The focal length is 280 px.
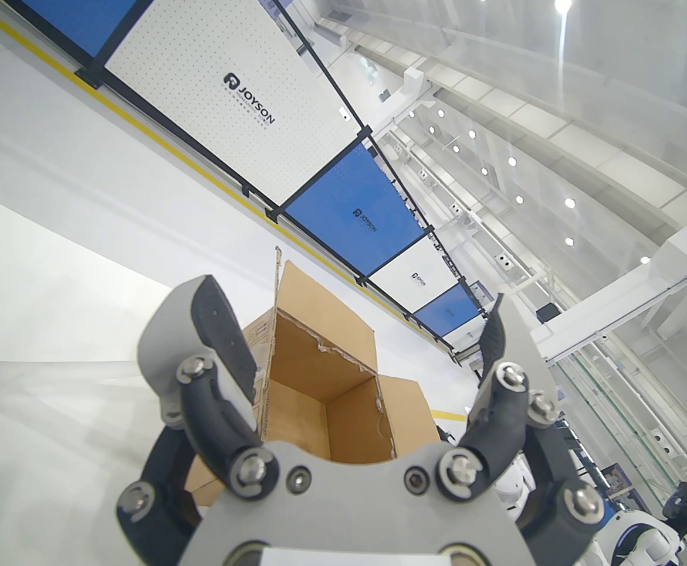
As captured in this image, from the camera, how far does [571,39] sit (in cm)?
583.4

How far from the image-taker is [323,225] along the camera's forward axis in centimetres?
290.8

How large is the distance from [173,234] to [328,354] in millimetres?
1391

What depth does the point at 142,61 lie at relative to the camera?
165.4 cm

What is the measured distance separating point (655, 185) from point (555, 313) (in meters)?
3.86

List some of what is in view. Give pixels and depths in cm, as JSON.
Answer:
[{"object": "box", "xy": [322, 348], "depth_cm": 53.4}]

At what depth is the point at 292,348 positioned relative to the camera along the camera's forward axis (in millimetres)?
530

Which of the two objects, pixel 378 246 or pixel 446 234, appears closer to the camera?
pixel 378 246

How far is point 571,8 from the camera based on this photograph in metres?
5.34

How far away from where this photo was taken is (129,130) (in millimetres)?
1693

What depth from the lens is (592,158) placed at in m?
6.79

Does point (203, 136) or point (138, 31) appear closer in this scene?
point (138, 31)

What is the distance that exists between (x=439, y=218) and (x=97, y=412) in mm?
9686

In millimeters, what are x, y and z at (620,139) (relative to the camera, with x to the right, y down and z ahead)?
(7045, -3692, 6275)

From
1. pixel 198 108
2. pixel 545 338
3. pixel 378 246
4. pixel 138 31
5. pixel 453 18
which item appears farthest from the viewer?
pixel 453 18

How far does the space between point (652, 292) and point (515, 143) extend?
236.14 inches

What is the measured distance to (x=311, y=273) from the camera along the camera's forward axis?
8.828ft

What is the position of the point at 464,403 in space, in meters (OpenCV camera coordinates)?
(2.056, 2.050, 4.592)
